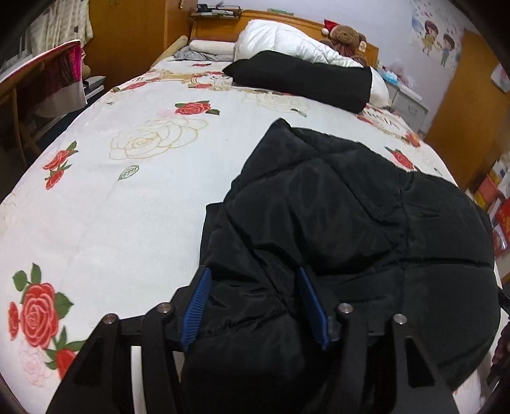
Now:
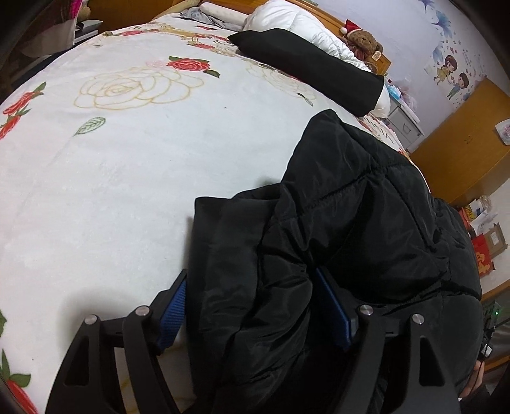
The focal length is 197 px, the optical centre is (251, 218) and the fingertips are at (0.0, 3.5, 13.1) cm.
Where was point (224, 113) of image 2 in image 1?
[226, 145]
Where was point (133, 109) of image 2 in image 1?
[157, 155]
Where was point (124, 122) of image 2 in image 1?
[153, 166]
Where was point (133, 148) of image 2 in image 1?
[163, 184]
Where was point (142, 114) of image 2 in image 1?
[165, 158]
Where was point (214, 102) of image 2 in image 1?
[218, 137]
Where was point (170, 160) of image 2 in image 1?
[191, 187]
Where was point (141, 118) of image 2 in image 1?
[165, 162]
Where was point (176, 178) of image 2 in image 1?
[196, 198]
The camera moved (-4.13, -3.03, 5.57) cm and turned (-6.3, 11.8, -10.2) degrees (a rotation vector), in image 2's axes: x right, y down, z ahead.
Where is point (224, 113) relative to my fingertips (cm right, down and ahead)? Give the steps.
In image 1: (226, 145)
Lens distortion: too large to triangulate
Depth by eye ~ 22.2 cm
Right of the camera ~ -3.5 cm
Down from the camera ~ -13.4 cm
Offset = (right, down, depth) - fingertips = (-3.5, -13.4, 22.2) - (0.0, 3.5, 13.1) = (-3.5, -16.9, 9.1) cm
If I closed now, would that point be between the fingertips? no
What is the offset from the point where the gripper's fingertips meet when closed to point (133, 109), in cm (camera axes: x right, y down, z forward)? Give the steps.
In image 1: (157, 155)
Lens distortion: too large to triangulate
Depth by eye ~ 16.8 cm
Right of the camera ~ -13.6 cm
Down from the camera ~ -12.5 cm
Offset = (right, down, depth) - fingertips = (-13.6, -12.5, 16.8) - (0.0, 3.5, 13.1) = (-13.6, -16.0, 3.7) cm
If I closed now, would that point be between the fingertips? no
